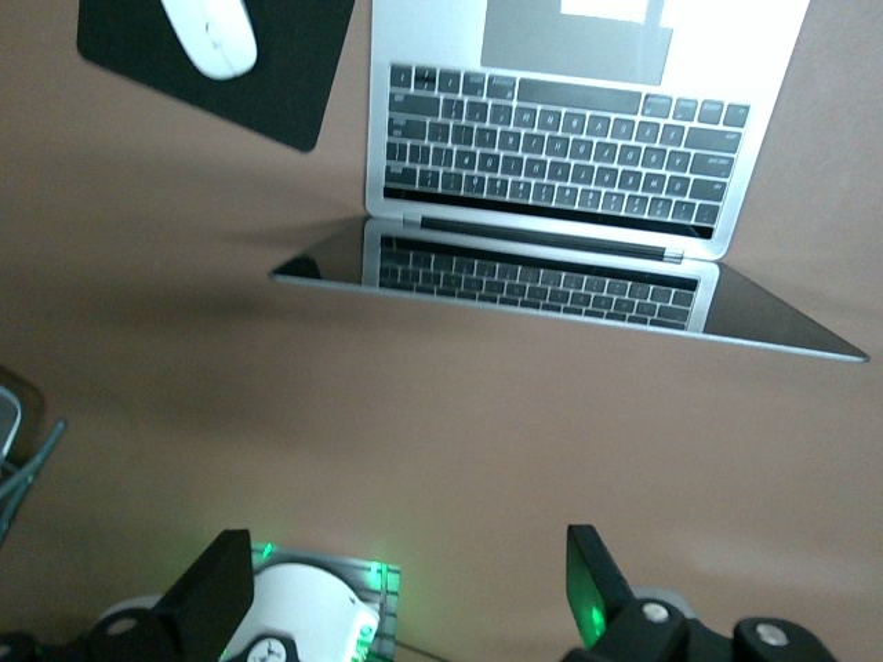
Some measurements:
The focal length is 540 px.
How far to the left or right of where the gripper is pointing is the trackpad at column 531, row 35? In cm, please. A rough figure will do. Digits only. Positive means right.
+7
Which way should the end effector shift to line up with the white mouse at column 213, row 28, left or right?
left
Relative to my fingertips, how far to the side is the laptop at column 566, row 145? In cm, please. A rough figure will do. Digits only. Use signs: + is right.
+10
Checking: how far is the laptop at column 566, row 145 from my camera right now? In cm, please. A rough figure will do. Digits only.
42
Suppose you drive the end effector forward by 40 cm. Would you still come up short of the white mouse at column 213, row 28? True or false?
False
